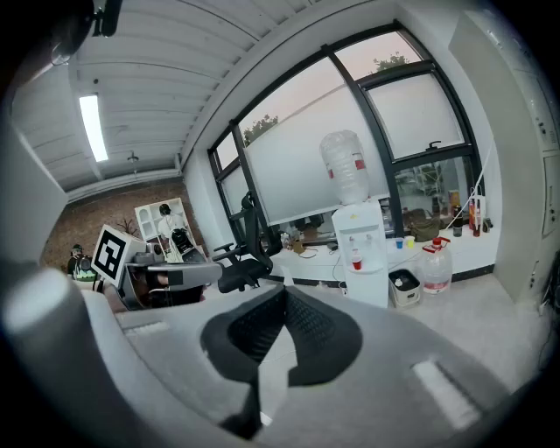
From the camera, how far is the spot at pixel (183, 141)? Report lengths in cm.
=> 210.4
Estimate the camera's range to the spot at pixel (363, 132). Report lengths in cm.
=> 101.1
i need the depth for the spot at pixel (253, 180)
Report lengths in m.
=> 1.972
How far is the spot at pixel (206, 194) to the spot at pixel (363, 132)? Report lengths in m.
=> 2.597
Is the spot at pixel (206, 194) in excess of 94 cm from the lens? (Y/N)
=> Y.
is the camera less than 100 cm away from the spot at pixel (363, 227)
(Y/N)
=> Y.
